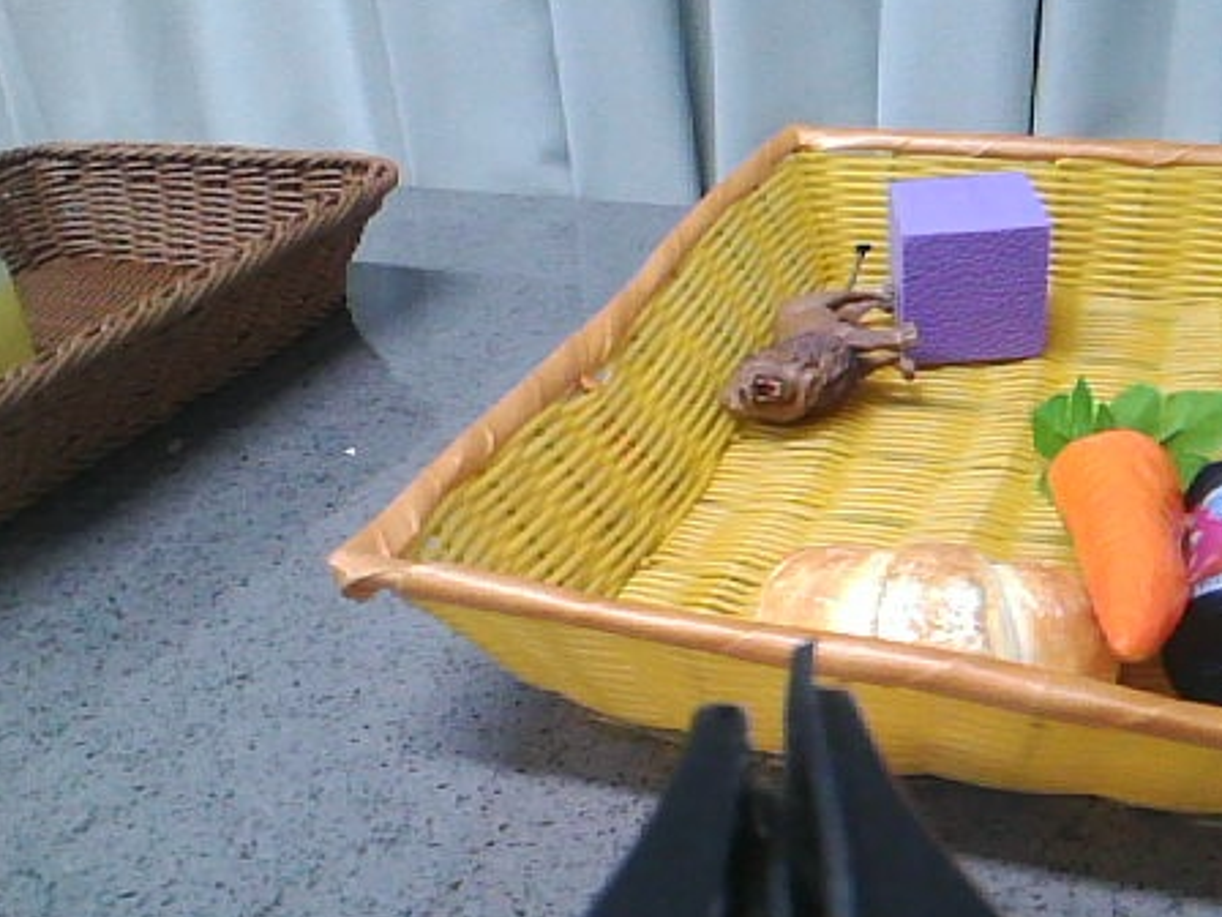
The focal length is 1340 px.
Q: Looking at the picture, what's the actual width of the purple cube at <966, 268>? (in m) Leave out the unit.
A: 0.064
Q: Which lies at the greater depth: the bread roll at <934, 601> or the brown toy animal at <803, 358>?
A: brown toy animal
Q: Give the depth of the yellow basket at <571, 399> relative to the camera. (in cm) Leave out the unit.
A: 45.7
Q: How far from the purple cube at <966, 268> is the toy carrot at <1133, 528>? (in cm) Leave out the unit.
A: 20.9
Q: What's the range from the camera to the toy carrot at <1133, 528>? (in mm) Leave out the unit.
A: 356
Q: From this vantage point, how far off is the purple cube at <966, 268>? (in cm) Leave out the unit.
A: 54.3
